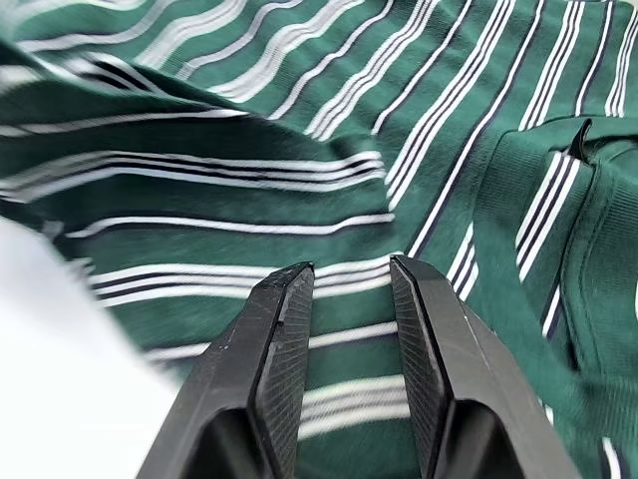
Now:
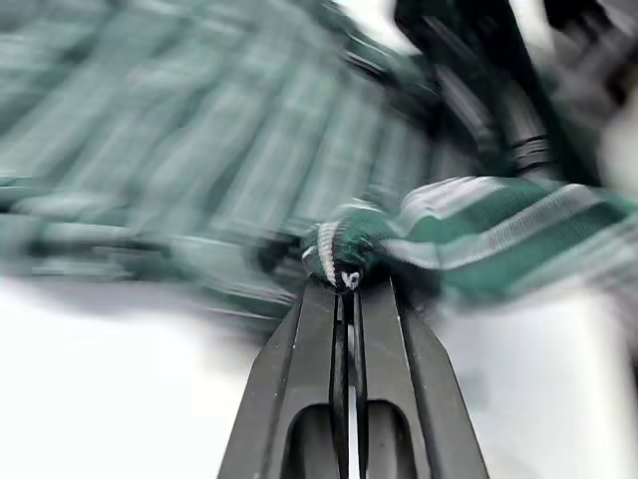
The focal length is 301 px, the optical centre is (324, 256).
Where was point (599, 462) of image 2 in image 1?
out of view
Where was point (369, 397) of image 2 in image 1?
on the gripper
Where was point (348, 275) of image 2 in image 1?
moved
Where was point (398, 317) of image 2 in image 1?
on the gripper
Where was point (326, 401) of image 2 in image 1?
on the gripper
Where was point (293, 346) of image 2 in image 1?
on the gripper
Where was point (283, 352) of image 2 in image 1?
on the gripper
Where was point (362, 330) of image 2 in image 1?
on the gripper
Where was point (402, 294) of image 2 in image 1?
on the gripper
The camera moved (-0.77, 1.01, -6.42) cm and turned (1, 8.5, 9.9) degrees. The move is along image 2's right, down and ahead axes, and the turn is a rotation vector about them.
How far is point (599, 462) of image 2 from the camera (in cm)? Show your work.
Match in image 1: out of view, so can't triangulate
Estimated depth ~ 16.7 cm
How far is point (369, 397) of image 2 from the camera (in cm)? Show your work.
Match in image 1: it moves with the camera, so can't triangulate
Estimated depth ~ 5.4 cm
